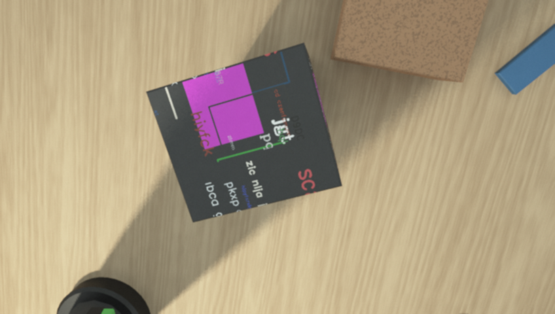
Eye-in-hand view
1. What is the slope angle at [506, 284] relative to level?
Roughly 0°
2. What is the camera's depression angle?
Roughly 76°
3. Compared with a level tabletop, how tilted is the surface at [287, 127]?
Roughly 0°
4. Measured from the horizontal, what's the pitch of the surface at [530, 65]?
Roughly 0°
